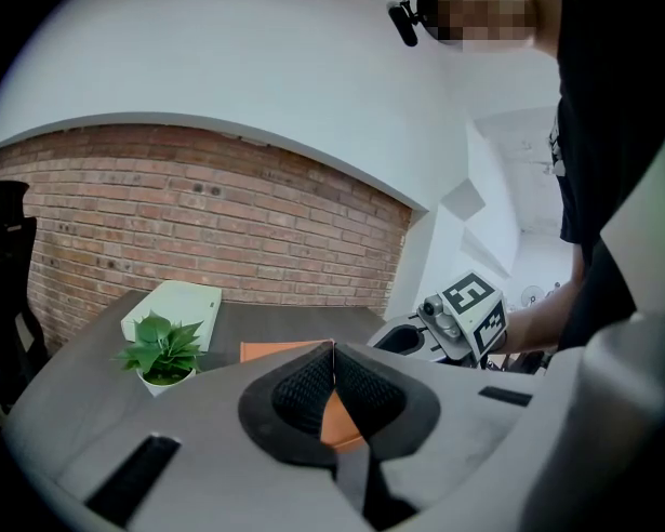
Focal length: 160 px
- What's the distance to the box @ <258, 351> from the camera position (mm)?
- 337 millimetres.
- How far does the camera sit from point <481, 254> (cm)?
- 173.7 centimetres.
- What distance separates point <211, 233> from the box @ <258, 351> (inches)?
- 20.0 inches.
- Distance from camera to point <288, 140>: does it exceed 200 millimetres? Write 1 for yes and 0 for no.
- 1
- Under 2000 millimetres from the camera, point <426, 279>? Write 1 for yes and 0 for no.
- 1
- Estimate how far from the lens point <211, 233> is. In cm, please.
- 56.1 centimetres.
